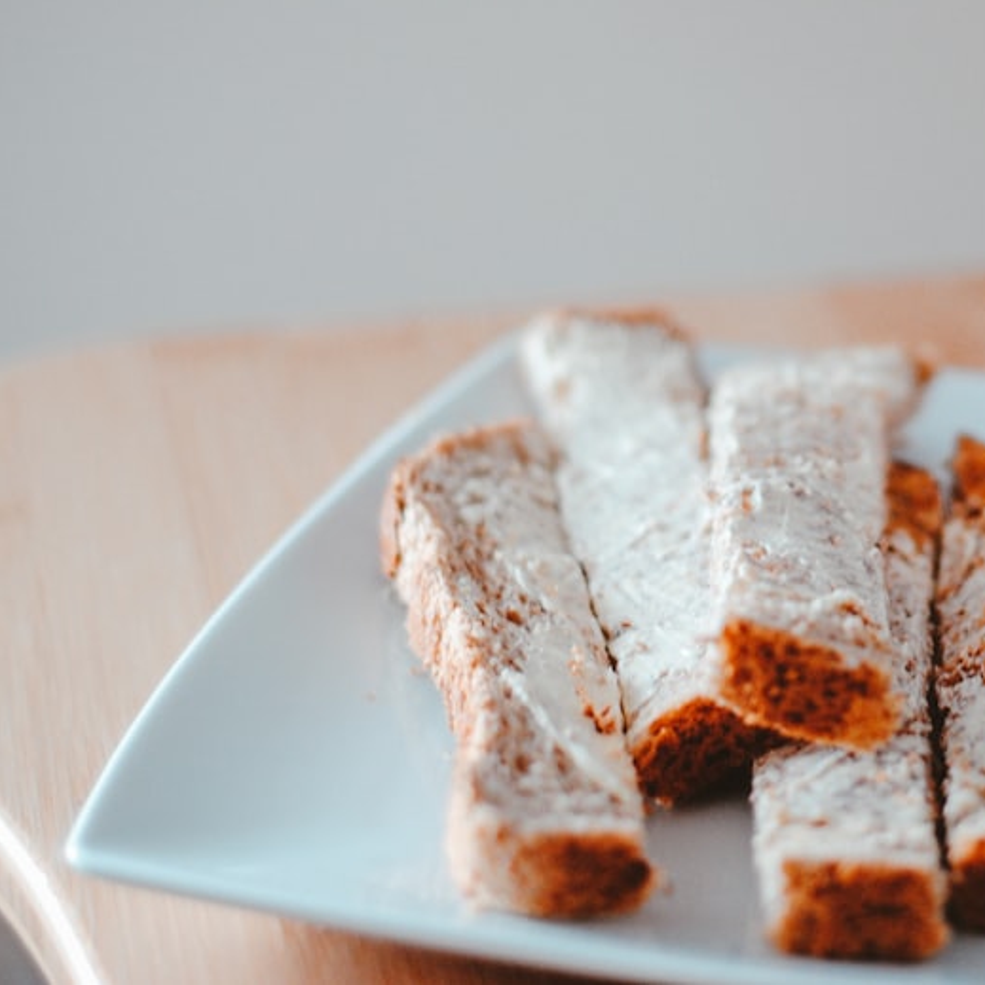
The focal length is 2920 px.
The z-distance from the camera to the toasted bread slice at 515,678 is 0.392 m.
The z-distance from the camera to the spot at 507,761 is 0.372 m.
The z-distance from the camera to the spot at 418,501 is 0.439 m.
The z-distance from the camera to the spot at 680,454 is 0.460 m.
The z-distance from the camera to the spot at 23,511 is 0.502 m.
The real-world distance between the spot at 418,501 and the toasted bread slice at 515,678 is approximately 0.055 m.
